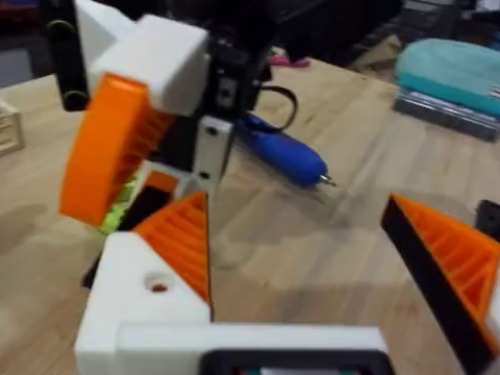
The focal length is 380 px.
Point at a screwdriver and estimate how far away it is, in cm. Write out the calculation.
Pixel: (279, 150)
Opposite edges: (276, 168), (296, 140)
Size in pixels = √((296 − 276)² + (168 − 140)²) = 34 px
Actual size ≈ 4.6 cm
Depth = focal length × actual size / size in pixels = 380 × 4.6 / 34 = 51.4 cm
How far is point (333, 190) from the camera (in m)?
0.505
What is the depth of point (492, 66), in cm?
69.4
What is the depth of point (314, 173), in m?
0.475
